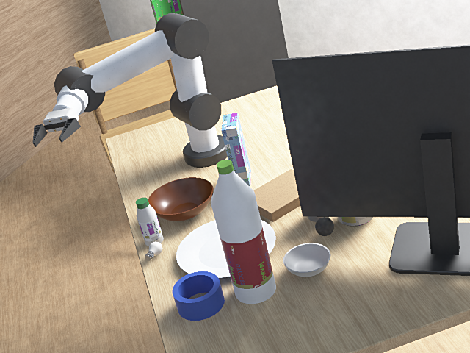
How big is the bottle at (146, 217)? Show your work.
True size: about 11.2 cm
Edges: (140, 198), (154, 241)
Apparent size = sqrt((154 - 140)^2 + (241 - 198)^2) = 45 px
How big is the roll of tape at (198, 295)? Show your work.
True size: about 9.7 cm
Edges: (176, 303), (221, 288)
Apparent size = sqrt((221 - 176)^2 + (303 - 288)^2) = 47 px
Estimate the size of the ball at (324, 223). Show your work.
True size: about 4.1 cm
Edges: (324, 217), (324, 235)
Apparent size = 235 - 217 = 18 px
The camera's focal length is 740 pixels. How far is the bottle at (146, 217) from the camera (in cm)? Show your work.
Distance = focal length * true size / apparent size = 740 * 11.2 / 45 = 184.2 cm
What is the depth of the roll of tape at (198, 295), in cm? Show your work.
Distance = focal length * true size / apparent size = 740 * 9.7 / 47 = 152.7 cm
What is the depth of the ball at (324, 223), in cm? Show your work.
Distance = focal length * true size / apparent size = 740 * 4.1 / 18 = 168.6 cm
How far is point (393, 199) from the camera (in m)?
1.51
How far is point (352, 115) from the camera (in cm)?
143.6
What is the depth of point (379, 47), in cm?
415.5
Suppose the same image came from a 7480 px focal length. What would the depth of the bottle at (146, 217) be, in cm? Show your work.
Distance = focal length * true size / apparent size = 7480 * 11.2 / 45 = 1861.7 cm
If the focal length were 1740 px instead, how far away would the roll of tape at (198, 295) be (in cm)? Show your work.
Distance = focal length * true size / apparent size = 1740 * 9.7 / 47 = 359.1 cm
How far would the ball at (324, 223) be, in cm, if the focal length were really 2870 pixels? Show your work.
Distance = focal length * true size / apparent size = 2870 * 4.1 / 18 = 653.7 cm
